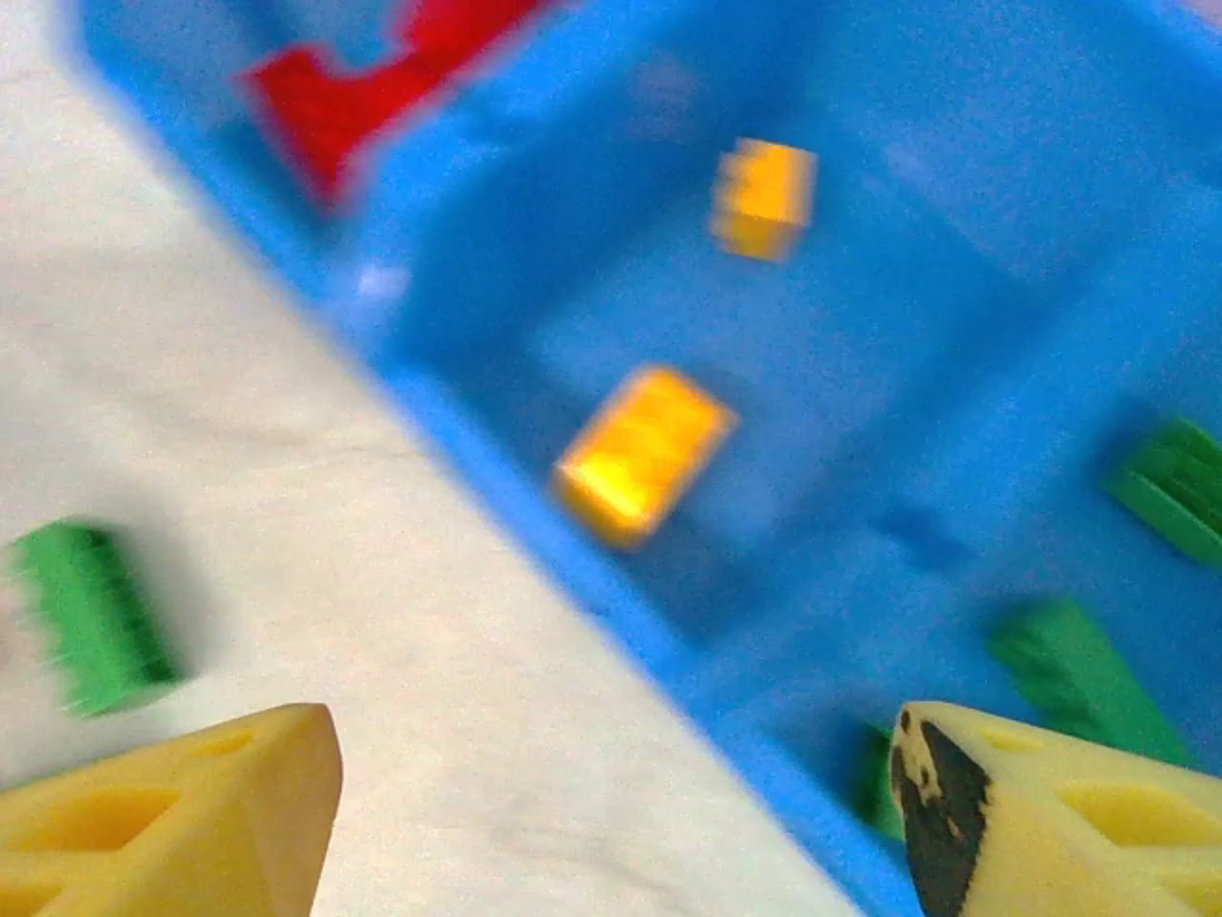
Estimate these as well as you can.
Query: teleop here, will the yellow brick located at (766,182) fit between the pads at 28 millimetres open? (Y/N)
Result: N
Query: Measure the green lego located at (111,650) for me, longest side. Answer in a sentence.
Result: In real life, the green lego located at (111,650) is about 64 millimetres long.
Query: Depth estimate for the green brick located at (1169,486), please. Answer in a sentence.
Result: The green brick located at (1169,486) appears at a camera distance of 275 millimetres.
